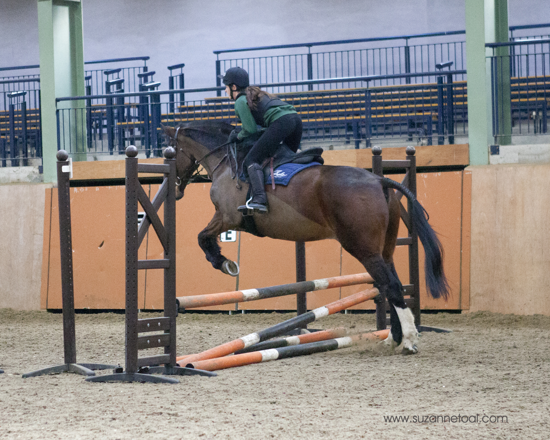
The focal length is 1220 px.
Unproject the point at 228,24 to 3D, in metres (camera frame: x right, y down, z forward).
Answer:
(-1.08, -4.52, 28.28)

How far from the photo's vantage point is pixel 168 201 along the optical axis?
9.20 m

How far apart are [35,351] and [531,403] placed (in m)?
6.19

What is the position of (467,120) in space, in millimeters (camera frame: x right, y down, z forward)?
(3123, -1623, 19828)

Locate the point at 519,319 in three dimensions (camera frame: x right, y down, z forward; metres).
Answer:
(2.93, 1.19, 14.62)

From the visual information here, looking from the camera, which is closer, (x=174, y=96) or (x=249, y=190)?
(x=249, y=190)

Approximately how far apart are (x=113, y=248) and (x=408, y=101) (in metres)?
5.13

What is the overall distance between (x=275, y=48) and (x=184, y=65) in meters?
2.44

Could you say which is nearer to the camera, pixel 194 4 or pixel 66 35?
pixel 66 35

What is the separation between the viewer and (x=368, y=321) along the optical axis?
15461 mm

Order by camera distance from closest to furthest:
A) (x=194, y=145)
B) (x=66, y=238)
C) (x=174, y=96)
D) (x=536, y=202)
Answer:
(x=66, y=238) < (x=194, y=145) < (x=536, y=202) < (x=174, y=96)

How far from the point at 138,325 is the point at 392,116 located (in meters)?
10.4

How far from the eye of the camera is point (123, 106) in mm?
19453

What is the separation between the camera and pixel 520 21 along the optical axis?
82.5 feet

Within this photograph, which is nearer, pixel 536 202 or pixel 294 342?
pixel 294 342

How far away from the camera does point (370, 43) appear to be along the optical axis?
86.9 ft

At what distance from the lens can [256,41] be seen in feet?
91.5

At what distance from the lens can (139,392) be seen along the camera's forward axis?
778cm

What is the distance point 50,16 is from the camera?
19281 mm

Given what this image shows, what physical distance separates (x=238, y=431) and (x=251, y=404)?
1.19m

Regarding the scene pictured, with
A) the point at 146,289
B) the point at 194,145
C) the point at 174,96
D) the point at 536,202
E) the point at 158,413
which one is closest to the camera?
the point at 158,413

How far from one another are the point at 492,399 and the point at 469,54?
383 inches

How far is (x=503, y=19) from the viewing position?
724 inches
